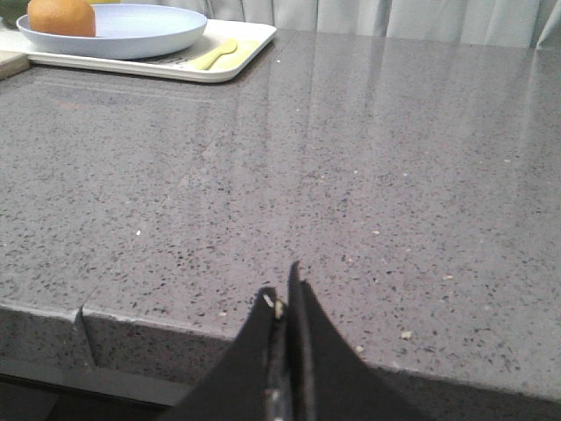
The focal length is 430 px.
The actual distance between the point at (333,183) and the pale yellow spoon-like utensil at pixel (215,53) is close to 31.6 centimetres.
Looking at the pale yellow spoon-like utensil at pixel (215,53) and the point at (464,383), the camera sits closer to the point at (464,383).
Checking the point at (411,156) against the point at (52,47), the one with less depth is the point at (411,156).
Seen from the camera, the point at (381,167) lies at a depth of 31.4 centimetres.
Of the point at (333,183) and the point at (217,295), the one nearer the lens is the point at (217,295).
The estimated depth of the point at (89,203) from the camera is 25.8 centimetres.
